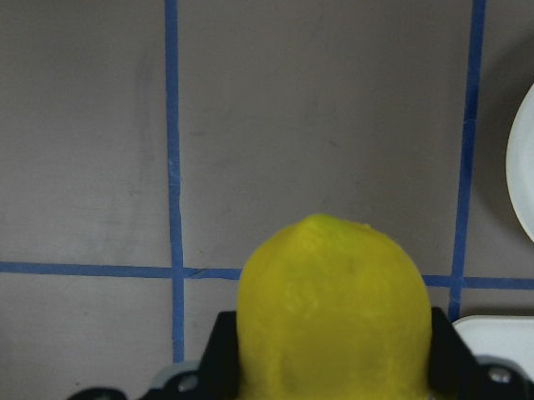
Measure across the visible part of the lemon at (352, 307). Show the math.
True span ≈ 5.7 cm
Endpoints: (237, 307), (430, 307)
Apparent span = 430 − 237 = 193 px
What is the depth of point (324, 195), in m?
0.367
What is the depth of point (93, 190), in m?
0.369
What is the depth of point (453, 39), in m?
0.344
